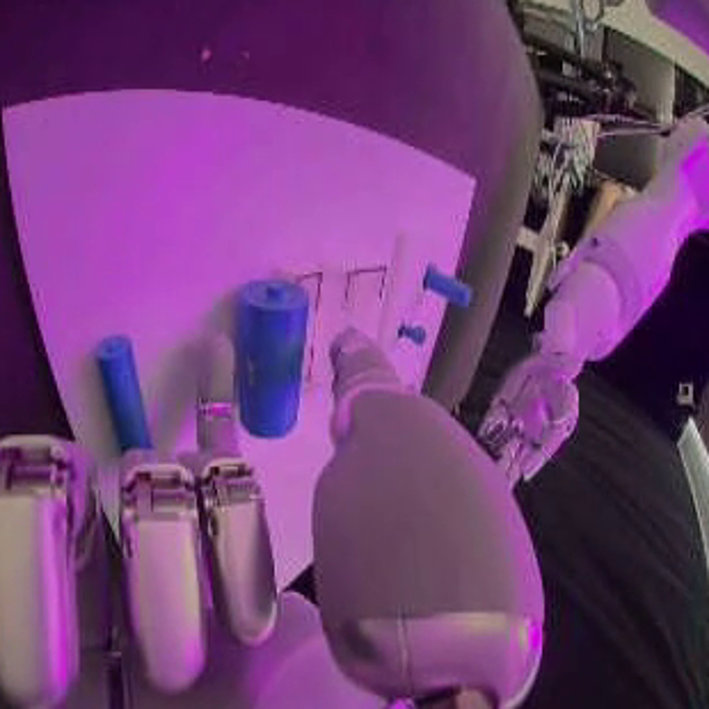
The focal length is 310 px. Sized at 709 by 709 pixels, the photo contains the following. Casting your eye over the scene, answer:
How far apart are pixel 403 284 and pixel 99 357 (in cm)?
22.8

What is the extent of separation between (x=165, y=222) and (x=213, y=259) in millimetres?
26

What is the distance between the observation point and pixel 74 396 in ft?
0.275

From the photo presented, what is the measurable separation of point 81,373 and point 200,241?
2.55 inches

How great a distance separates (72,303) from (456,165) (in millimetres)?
322

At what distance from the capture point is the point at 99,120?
0.068 metres

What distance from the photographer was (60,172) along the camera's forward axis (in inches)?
2.46

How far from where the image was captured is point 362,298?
7.78 inches

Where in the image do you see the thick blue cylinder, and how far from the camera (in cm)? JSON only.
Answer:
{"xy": [268, 353], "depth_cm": 13.3}

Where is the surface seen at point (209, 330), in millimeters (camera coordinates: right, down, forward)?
(-66, -10, 132)

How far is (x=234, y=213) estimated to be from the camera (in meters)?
0.125

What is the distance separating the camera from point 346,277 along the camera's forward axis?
0.179 metres

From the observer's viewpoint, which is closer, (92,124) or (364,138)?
(92,124)

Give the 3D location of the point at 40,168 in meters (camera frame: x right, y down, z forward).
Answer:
(-0.090, -0.053, 0.056)

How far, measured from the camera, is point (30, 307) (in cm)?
6.5

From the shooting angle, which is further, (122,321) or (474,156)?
(474,156)

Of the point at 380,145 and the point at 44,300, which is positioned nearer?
the point at 44,300

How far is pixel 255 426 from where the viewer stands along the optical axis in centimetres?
14.9
